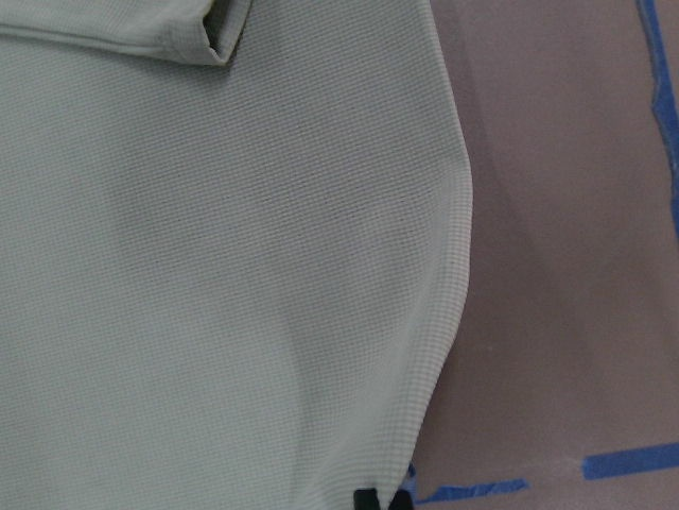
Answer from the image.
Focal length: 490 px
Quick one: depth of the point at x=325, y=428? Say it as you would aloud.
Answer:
two hundred sixteen millimetres
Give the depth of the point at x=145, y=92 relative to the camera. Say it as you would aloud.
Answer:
two hundred twenty-six millimetres
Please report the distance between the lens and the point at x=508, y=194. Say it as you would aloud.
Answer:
two hundred ten millimetres
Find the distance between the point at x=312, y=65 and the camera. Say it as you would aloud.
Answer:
two hundred eighteen millimetres
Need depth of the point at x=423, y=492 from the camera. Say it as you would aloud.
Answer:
two hundred fourteen millimetres
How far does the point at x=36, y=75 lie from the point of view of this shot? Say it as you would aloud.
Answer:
two hundred thirty-one millimetres
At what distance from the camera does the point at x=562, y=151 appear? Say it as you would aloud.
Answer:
two hundred seven millimetres
